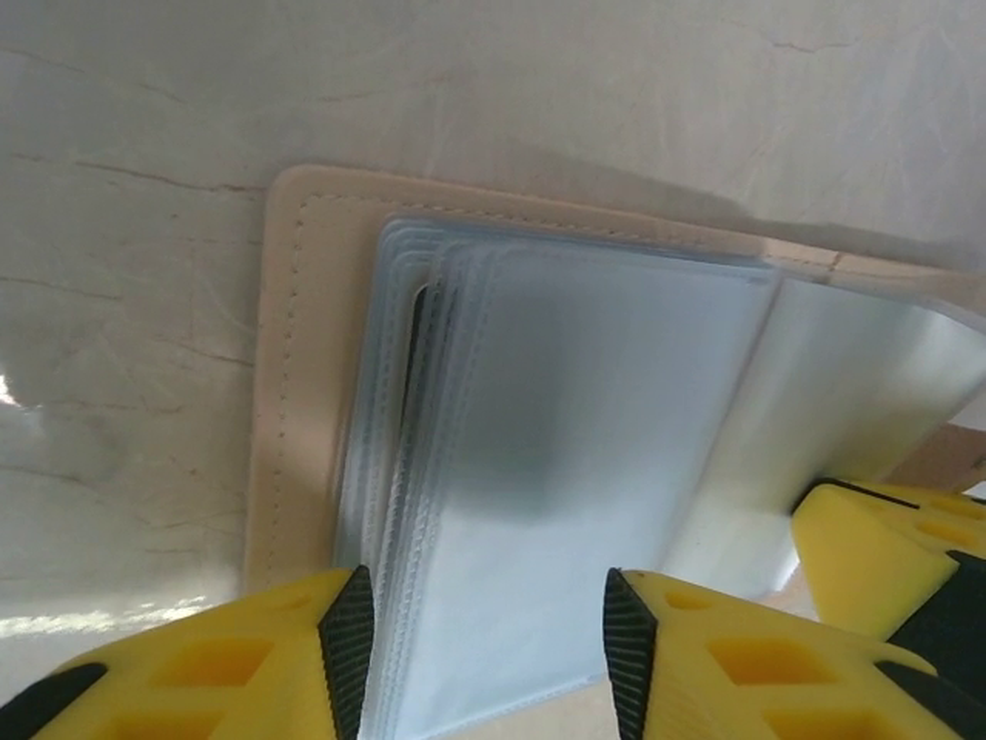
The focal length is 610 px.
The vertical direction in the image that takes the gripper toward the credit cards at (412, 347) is up.
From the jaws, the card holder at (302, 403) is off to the left as seen in the photo.
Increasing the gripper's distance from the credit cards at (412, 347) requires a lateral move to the right.
